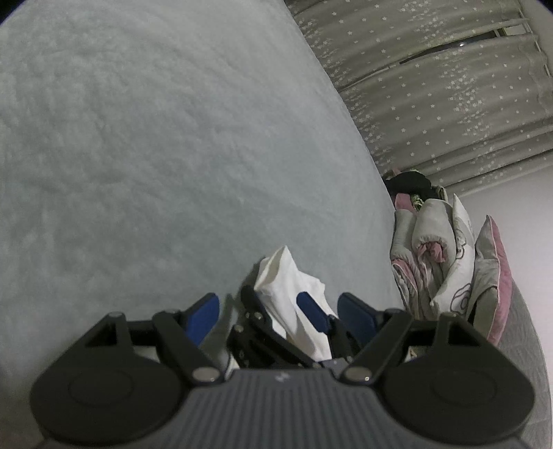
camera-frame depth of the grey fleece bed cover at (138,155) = 20.4 cm
